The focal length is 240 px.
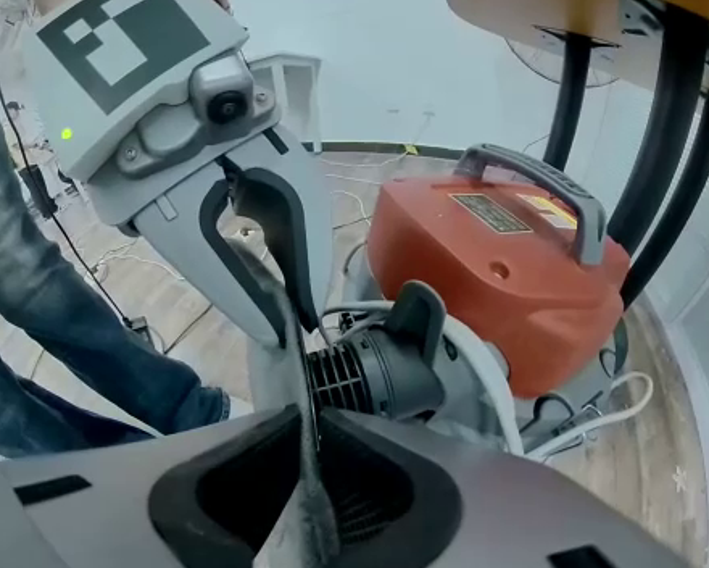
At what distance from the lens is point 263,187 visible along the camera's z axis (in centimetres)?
11.8

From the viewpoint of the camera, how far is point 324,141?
184.8 cm

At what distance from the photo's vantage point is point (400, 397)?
12.8 centimetres

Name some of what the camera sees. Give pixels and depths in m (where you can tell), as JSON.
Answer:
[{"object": "vacuum cleaner", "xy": [500, 278], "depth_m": 0.121}, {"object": "dust bag", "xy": [292, 551]}]

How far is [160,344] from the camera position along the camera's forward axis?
1.824 ft

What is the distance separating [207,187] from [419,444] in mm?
135

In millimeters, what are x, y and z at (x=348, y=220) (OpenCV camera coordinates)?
(-21, -280, 1053)

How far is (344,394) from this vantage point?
125 mm

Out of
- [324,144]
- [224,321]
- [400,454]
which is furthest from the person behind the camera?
[324,144]

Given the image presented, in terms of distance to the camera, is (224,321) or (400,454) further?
(224,321)

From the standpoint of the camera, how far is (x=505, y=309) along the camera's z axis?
121 mm

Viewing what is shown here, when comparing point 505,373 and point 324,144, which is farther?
point 324,144

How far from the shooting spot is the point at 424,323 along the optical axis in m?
0.122

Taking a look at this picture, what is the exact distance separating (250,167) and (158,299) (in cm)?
85.5

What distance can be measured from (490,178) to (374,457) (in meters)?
0.268

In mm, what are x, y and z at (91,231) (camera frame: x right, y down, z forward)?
(-1826, -395, 1091)

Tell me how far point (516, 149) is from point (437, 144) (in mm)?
608

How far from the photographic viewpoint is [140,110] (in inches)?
2.38
